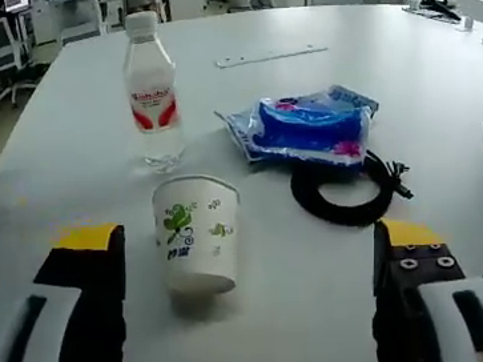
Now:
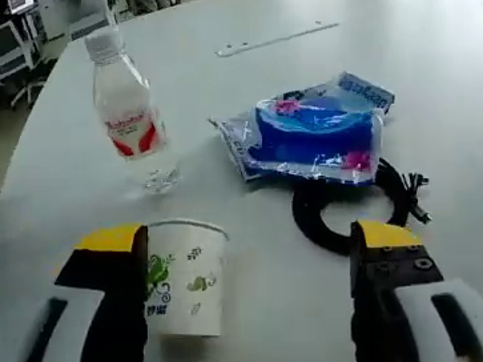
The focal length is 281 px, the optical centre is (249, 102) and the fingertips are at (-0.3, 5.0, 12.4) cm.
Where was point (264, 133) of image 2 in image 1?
[266, 124]
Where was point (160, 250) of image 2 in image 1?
[181, 201]
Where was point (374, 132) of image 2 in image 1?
[363, 125]
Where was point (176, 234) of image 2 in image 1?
[198, 187]
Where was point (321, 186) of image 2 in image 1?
[316, 167]
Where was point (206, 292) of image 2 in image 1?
[225, 238]
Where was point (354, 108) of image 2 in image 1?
[344, 110]
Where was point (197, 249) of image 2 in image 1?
[217, 201]
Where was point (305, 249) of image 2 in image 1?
[304, 220]
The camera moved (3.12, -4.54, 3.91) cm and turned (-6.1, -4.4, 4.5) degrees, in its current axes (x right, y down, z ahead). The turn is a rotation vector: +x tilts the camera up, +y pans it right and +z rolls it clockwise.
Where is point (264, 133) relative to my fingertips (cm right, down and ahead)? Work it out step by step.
In image 1: (266, 124)
Lens distortion: small
Corrected for the turn = (266, 124) rotated by (6.1, 4.4, -4.5) degrees = (288, 92)
Parallax in y = 92 − 133 = -41 px
Pixels from centre = 92 − 102 = -10 px
Depth = (focal length × move down − pixels from centre × move ahead) / parallax = (281 × (-4.54) − (-10) × 3.91) / (-41) = (-1275.74 − (-39.1)) / (-41) = -1236.64 / (-41) = 30.2 cm
Right of the camera = (x − centre x) × depth / focal length = (264 − 249) × 30.2 / 281 = 1.6 cm
Down from the camera = (y − centre y) × depth / focal length = (133 − 102) × 30.2 / 281 = 3.3 cm
Offset = (right, down, depth) − fingertips = (1.6, 3.3, 30.2) − (-0.3, 5.0, 12.4) = (1.9, -1.7, 17.8) cm
Would the fingertips close on that exact spot? no
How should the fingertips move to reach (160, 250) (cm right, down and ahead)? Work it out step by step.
In image 1: (181, 201)
Lens distortion: too large to triangulate
Depth by eye ≈ 16.3 cm
Right of the camera ≈ -6.0 cm
Down from the camera ≈ 9.9 cm
Offset = (right, down, depth) − fingertips = (-6.0, 9.9, 16.3) − (-0.3, 5.0, 12.4) = (-5.7, 4.9, 3.9) cm
Would the fingertips close on that exact spot? no
